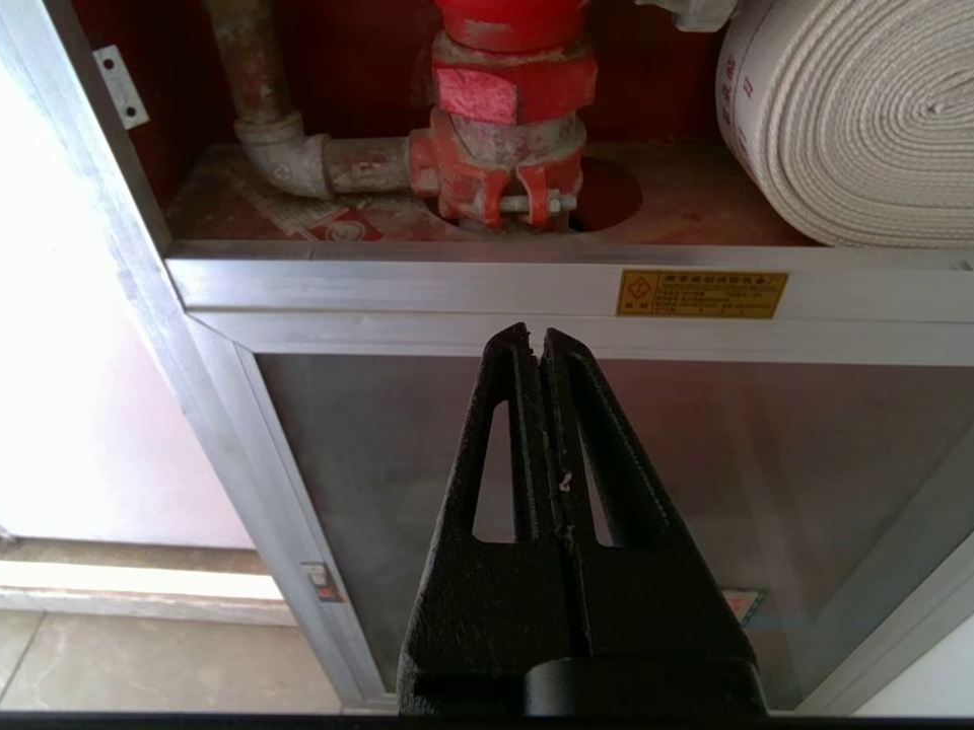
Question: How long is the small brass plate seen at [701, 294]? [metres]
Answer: Roughly 0.090 metres at its longest.

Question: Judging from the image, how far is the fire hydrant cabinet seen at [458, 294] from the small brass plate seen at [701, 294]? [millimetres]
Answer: Roughly 137 millimetres in a straight line.

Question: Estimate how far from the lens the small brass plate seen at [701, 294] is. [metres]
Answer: 0.366 metres from the camera.

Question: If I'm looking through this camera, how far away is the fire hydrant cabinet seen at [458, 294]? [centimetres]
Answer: Its depth is about 38.1 centimetres.

